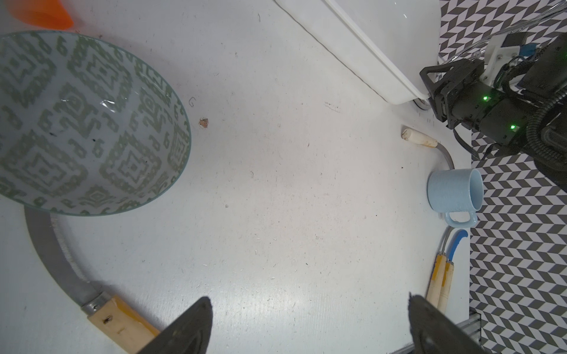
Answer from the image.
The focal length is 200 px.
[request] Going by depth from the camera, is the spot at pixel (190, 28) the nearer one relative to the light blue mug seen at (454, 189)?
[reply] Yes.
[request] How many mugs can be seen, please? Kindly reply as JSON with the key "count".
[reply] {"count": 1}
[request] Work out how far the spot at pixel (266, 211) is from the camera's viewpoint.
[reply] 267 mm.
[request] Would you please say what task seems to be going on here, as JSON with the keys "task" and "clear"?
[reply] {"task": "possibly handling or sorting objects on a white table, with nothing held in the near gripper", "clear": false}
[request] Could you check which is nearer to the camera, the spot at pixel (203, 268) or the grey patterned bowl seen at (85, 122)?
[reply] The grey patterned bowl seen at (85, 122).
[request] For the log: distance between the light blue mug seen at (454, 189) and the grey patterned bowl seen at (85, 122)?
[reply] 601 mm.
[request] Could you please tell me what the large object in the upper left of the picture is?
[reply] A grey patterned bowl
